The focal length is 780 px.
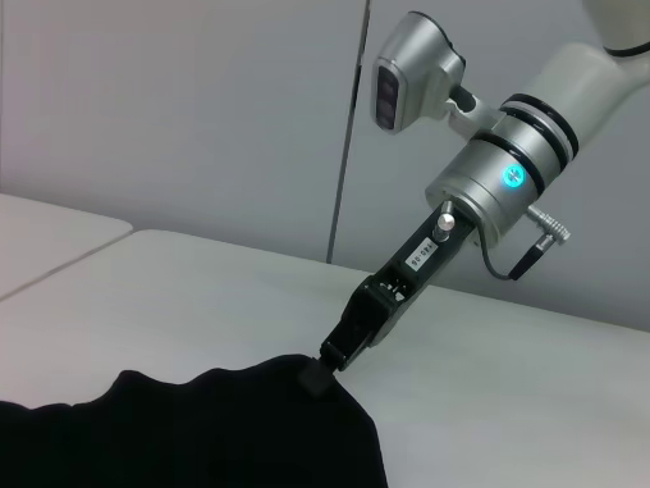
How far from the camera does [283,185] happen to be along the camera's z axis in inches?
31.44

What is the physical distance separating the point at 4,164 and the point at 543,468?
0.648 m

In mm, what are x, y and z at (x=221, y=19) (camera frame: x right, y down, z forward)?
(-100, -218, 769)

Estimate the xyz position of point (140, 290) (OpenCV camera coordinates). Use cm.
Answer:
(-15.3, 3.8, 64.5)

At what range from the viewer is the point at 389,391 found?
1.750 feet

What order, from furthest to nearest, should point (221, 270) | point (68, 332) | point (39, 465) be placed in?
1. point (221, 270)
2. point (68, 332)
3. point (39, 465)

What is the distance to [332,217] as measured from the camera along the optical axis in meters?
0.797

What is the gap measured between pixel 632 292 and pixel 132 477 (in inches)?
21.53

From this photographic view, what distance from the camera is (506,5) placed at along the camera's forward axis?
2.361 ft

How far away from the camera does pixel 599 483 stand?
459 mm

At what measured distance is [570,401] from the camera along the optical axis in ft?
1.837

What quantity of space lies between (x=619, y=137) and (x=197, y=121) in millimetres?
409

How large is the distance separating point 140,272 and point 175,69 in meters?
0.225

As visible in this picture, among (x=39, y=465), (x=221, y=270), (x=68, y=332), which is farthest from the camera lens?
(x=221, y=270)

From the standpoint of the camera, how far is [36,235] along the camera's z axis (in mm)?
735

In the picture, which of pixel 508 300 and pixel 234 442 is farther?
pixel 508 300

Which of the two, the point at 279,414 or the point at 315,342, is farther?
the point at 315,342

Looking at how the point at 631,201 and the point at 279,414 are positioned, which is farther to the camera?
the point at 631,201

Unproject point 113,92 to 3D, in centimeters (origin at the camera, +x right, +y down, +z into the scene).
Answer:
(-21.6, -15.4, 80.7)

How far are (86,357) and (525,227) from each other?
439 millimetres

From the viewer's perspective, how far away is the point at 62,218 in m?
0.794

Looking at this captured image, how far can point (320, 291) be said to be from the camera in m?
0.704

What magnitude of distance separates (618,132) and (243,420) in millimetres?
472
